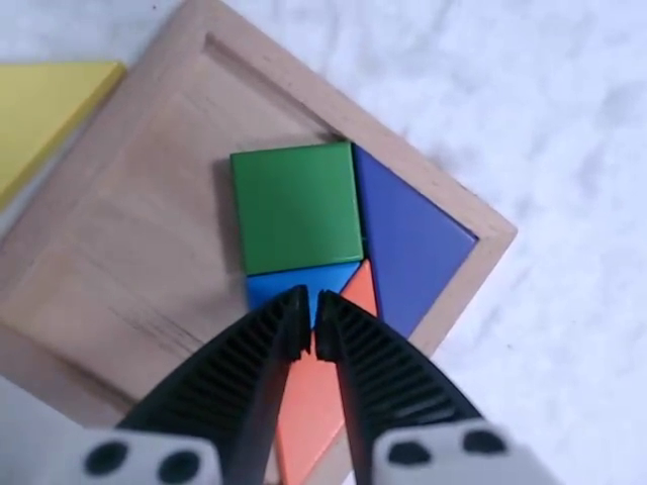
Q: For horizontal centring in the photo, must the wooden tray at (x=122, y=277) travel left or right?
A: right
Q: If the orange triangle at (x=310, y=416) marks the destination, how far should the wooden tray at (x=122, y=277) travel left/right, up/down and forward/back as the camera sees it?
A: 5.5 centimetres right; 4.3 centimetres down; 0.4 centimetres forward
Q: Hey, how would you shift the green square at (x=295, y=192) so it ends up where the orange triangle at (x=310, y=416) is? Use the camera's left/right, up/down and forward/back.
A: 0.4 centimetres right; 6.8 centimetres down; 0.7 centimetres forward
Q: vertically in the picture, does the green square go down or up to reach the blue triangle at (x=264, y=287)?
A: down
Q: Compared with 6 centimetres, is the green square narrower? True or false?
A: true
